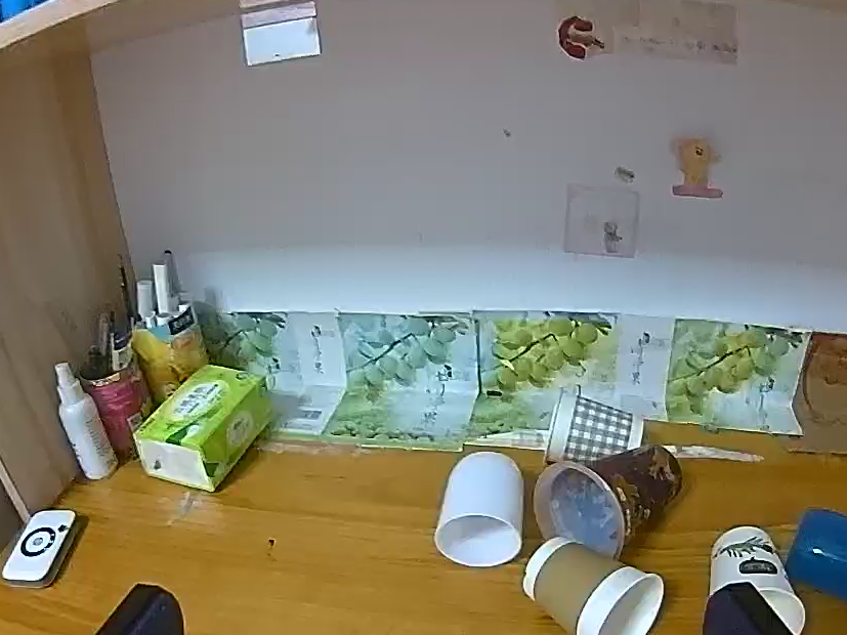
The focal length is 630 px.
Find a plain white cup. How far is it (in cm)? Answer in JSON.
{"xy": [480, 510], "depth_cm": 47.9}
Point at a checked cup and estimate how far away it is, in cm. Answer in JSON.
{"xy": [593, 425], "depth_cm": 56.3}
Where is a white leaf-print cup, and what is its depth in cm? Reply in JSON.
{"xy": [752, 563], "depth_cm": 39.6}
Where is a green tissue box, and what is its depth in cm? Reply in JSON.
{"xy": [204, 425], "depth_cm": 58.9}
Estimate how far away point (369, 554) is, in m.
0.524
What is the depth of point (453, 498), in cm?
50.7
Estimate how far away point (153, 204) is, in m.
0.662
